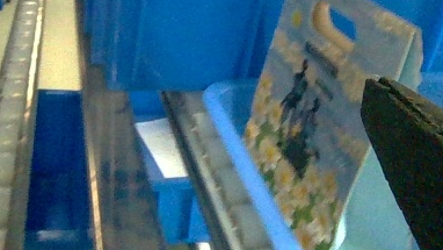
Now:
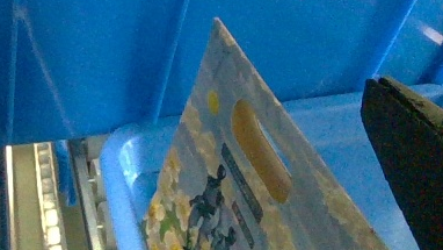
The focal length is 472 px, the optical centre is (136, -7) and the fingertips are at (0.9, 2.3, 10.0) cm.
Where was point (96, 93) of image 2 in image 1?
[200, 49]
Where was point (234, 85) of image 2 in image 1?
out of view
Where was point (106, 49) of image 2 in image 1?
[209, 6]
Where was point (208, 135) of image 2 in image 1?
[293, 45]
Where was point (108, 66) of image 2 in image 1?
[210, 23]
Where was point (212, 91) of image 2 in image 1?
[295, 10]
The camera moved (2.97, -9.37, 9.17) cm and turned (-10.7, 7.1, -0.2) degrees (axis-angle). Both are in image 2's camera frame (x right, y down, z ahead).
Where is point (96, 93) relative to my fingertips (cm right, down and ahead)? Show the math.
Same point in image 1: (200, 49)
Lens distortion: small
With the camera's turn undone = (200, 49) rotated by (10.7, -7.1, 0.2) degrees = (141, -40)
Disparity in y = -40 - 93 = -133 px
Pixels from centre = -40 - (-7) = -33 px
Depth = (focal length * move down - pixels from centre * move ahead) / disparity = (472 * (-9.37) - (-33) * 9.17) / (-133) = (-4422.64 - (-302.61)) / (-133) = -4120.03 / (-133) = 31.0 cm
Right of the camera = (x - centre x) * depth / focal length = (96 - 136) * 31.0 / 472 = -2.6 cm
Down from the camera = (y - centre y) * depth / focal length = (93 - (-7)) * 31.0 / 472 = 6.6 cm
From the fingertips = (right, down, depth) - fingertips = (-2.6, 6.6, 31.0) - (0.9, 2.3, 10.0) = (-3.5, 4.3, 21.0) cm
Between the fingers? no
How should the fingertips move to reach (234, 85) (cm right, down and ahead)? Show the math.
Same point in image 1: out of view, so can't triangulate
Depth: about 19.9 cm
Right of the camera = (x - centre x) * depth / focal length = (234 - 136) * 19.9 / 472 = 4.1 cm
Down from the camera = (y - centre y) * depth / focal length = (85 - (-7)) * 19.9 / 472 = 3.9 cm
From the fingertips = (right, down, depth) - fingertips = (4.1, 3.9, 19.9) - (0.9, 2.3, 10.0) = (3.2, 1.6, 9.9) cm
Between the fingers? no
